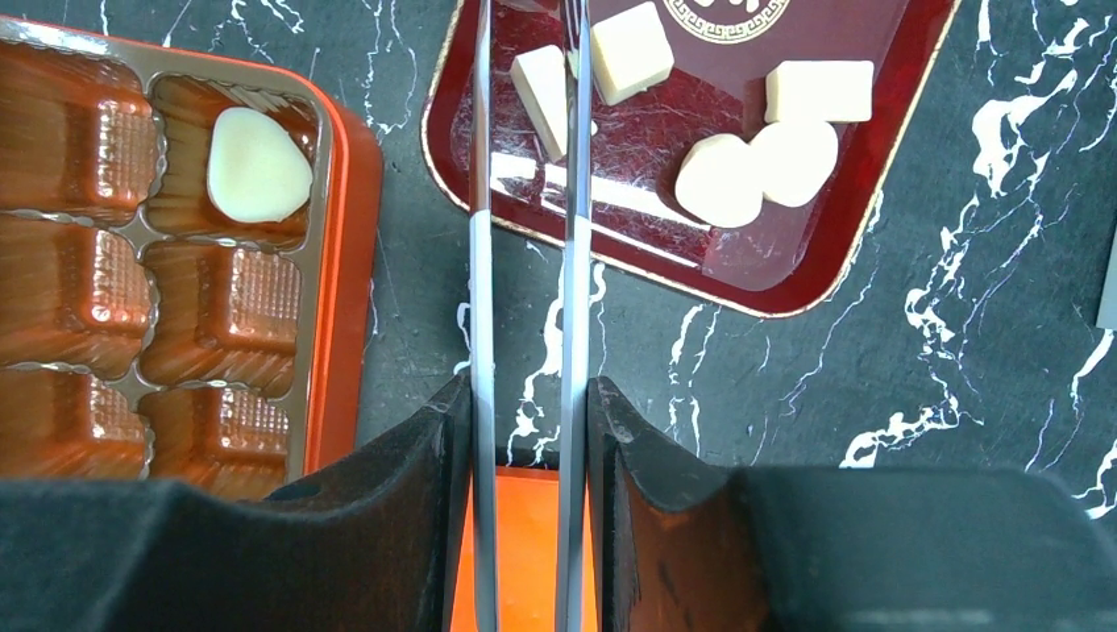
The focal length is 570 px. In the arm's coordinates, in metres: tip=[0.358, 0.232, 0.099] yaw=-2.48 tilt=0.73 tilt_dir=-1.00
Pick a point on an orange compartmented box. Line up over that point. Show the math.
Orange compartmented box: pixel (183, 315)
Spot straight below the gripper: (520, 334)
Error right in the picture ≈ -0.105 m
Error up in the picture ≈ 0.016 m
Picture right, in the arm's axes = (cos(yaw), sin(yaw)) = (cos(-2.48), sin(-2.48)) = (-0.789, -0.614)
Picture up, in the arm's axes = (-sin(yaw), cos(yaw)) = (0.614, -0.789)
Move = error right * picture right + error up * picture up = -0.105 * (-0.789, -0.614) + 0.016 * (0.614, -0.789) = (0.093, 0.052) m
Goal = tip + move = (0.358, 0.232) + (0.093, 0.052) = (0.451, 0.284) m
Length of the move = sqrt(0.093^2 + 0.052^2) = 0.107 m
Lined up already (within 0.02 m)? 0.107 >= 0.02, so no
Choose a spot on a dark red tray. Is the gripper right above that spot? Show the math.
Dark red tray: pixel (765, 266)
Spot straight below the gripper: (520, 334)
Error right in the picture ≈ 0.101 m
Error up in the picture ≈ 0.027 m
Picture right, in the arm's axes = (cos(yaw), sin(yaw)) = (cos(-2.48), sin(-2.48)) = (-0.789, -0.614)
Picture up, in the arm's axes = (-sin(yaw), cos(yaw)) = (0.614, -0.789)
Move = error right * picture right + error up * picture up = 0.101 * (-0.789, -0.614) + 0.027 * (0.614, -0.789) = (-0.063, -0.083) m
Goal = tip + move = (0.358, 0.232) + (-0.063, -0.083) = (0.295, 0.149) m
Length of the move = sqrt((-0.063)^2 + (-0.083)^2) = 0.104 m
Lined up (within 0.02 m)? 0.104 >= 0.02, so no
